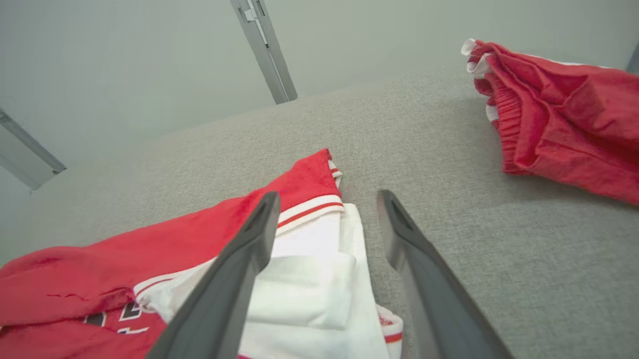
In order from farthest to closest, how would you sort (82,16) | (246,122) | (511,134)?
(82,16), (246,122), (511,134)

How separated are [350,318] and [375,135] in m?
0.189

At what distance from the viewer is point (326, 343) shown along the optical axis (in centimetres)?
12.8

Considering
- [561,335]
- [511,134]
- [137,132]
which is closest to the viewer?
[561,335]

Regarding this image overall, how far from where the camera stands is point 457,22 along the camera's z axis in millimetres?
593

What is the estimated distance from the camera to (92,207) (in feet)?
1.087

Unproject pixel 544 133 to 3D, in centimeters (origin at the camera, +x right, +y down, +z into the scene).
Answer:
(13.3, -2.7, 14.5)

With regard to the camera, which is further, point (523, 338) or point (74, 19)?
point (74, 19)

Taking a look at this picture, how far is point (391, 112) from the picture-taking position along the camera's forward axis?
294 mm

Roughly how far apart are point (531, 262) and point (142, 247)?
299 millimetres

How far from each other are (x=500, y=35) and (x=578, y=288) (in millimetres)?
700

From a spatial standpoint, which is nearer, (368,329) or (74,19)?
(368,329)

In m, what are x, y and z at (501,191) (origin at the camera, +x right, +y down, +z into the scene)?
(0.133, 0.010, 0.182)

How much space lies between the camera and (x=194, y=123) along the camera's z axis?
81.1 centimetres

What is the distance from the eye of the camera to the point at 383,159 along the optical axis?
0.237 m

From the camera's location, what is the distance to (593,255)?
13.9 cm

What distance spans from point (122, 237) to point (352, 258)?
22.8 cm

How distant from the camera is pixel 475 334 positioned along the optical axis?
0.056 metres

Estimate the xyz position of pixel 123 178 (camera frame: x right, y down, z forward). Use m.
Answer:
(-0.301, 0.000, 0.367)

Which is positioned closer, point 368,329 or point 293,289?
point 368,329

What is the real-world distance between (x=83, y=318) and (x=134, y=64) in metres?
0.744

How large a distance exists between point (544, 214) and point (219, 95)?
2.598ft

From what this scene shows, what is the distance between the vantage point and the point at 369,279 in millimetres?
150
